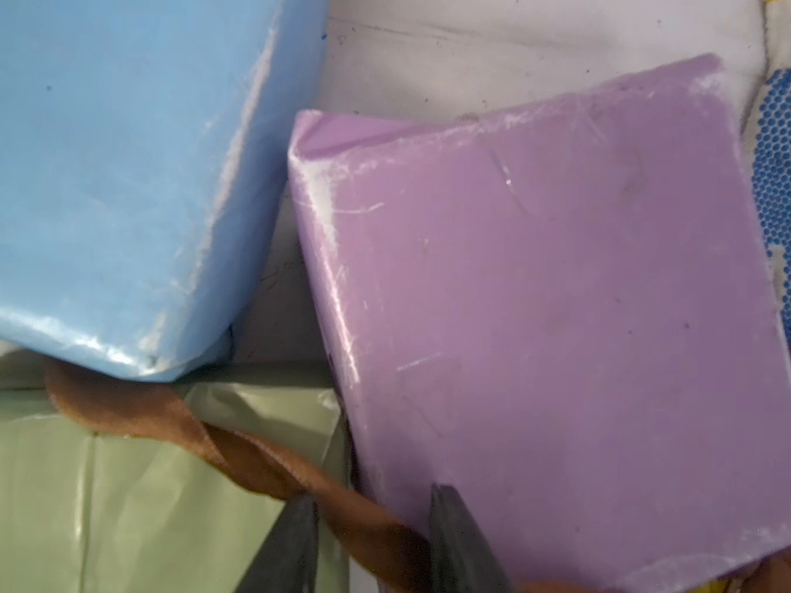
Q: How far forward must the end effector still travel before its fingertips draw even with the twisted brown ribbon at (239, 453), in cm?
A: About 0.6 cm.
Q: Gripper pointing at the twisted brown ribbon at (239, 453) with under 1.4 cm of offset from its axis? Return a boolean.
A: False
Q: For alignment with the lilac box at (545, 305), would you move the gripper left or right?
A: Right.
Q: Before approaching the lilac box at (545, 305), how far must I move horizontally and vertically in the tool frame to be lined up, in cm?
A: 4.5 cm to the right, 3.7 cm up.
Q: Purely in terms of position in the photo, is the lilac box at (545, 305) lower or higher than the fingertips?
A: Higher.
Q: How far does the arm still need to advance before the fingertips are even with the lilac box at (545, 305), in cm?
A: About 2.8 cm.
